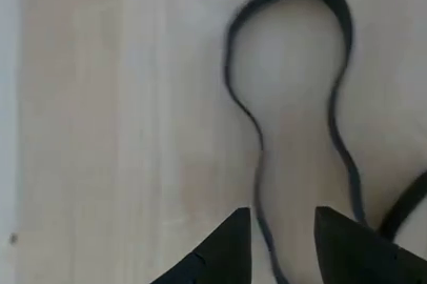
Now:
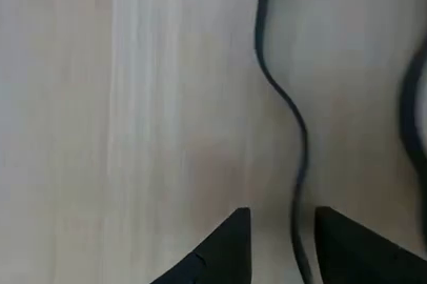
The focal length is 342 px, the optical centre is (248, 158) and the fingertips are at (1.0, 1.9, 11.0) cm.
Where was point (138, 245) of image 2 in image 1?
[142, 230]
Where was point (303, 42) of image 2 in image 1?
[258, 75]
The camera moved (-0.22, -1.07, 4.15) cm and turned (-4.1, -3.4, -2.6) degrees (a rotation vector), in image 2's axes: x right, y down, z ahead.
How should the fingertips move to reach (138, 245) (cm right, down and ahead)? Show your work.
In image 1: (142, 230)
Lens distortion: small
With the camera's turn undone = (142, 230) rotated by (4.1, 3.4, 2.6) degrees = (162, 200)
Parallax in y = 200 - 245 = -45 px
Pixels from centre = 200 - 158 = 42 px
Depth = (focal length × move down - pixels from centre × move ahead) / parallax = (342 × (-1.07) - 42 × 4.15) / (-45) = (-365.94 - 174.3) / (-45) = -540.24 / (-45) = 12.0 cm
Right of the camera = (x - centre x) × depth / focal length = (138 - 248) × 12.0 / 342 = -3.9 cm
Down from the camera = (y - centre y) × depth / focal length = (245 - 158) × 12.0 / 342 = 3.1 cm
From the fingertips = (right, down, depth) - fingertips = (-3.9, 3.1, 12.0) - (1.0, 1.9, 11.0) = (-4.9, 1.2, 1.0) cm
Between the fingers? maybe
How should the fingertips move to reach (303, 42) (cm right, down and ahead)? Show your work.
In image 1: (258, 75)
Lens distortion: small
With the camera's turn undone = (258, 75) rotated by (4.1, 3.4, 2.6) degrees = (283, 49)
Parallax in x = 283 - 303 = -20 px
Pixels from centre = 283 - 248 = 35 px
Depth = (focal length × move right - pixels from centre × move ahead) / parallax = (342 × (-0.22) - 35 × 4.15) / (-20) = (-75.24 - 145.25) / (-20) = -220.49 / (-20) = 11.0 cm
Right of the camera = (x - centre x) × depth / focal length = (303 - 248) × 11.0 / 342 = 1.8 cm
Down from the camera = (y - centre y) × depth / focal length = (42 - 158) × 11.0 / 342 = -3.7 cm
From the fingertips = (right, down, depth) - fingertips = (1.8, -3.7, 11.0) - (1.0, 1.9, 11.0) = (0.8, -5.6, 0.0) cm
Between the fingers? no
